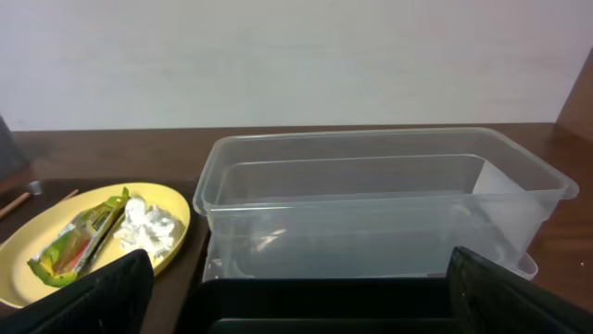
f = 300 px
Looking at this frame, how far are the fingertips from the yellow plate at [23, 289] in centimetres? A rough figure will do. Just the number. 32
